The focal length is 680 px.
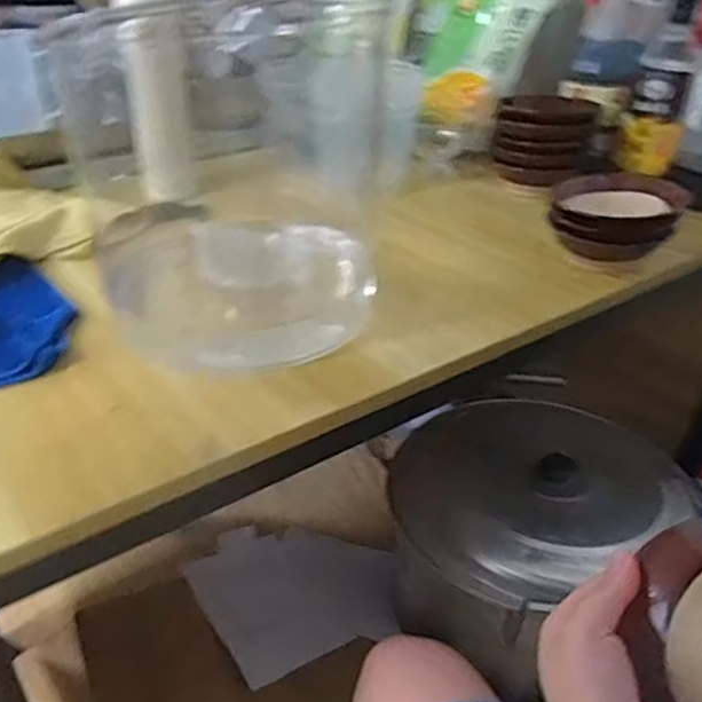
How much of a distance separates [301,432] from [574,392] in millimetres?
835

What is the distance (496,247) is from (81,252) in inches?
17.11

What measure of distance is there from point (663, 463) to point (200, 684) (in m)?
0.80

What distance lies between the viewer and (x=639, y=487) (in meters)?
1.02

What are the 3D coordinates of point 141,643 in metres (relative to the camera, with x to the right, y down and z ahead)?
(-0.320, 0.445, 0.958)

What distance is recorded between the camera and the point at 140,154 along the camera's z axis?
0.83 metres

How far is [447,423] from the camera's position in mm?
1060

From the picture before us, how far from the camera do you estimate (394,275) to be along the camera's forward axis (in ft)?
2.20

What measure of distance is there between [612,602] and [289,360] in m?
0.32

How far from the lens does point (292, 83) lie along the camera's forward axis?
2.800ft

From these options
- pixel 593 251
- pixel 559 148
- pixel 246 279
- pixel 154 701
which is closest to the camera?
pixel 246 279

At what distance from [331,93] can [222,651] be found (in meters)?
0.81

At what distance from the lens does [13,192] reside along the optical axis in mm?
814

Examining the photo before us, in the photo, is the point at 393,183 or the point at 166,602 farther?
the point at 166,602

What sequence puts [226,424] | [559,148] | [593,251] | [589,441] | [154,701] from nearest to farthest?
[226,424] < [593,251] < [559,148] < [154,701] < [589,441]

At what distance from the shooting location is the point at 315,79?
0.82 m

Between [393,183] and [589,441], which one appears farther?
[589,441]

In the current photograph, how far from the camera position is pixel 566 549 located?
0.87m

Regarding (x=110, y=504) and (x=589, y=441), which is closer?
(x=110, y=504)

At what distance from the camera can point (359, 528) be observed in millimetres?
1355

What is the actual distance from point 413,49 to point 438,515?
2.223 ft

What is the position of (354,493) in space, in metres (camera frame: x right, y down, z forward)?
(0.005, 0.304, 1.403)

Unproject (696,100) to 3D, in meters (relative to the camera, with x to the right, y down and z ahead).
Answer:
(0.364, -0.259, 0.795)
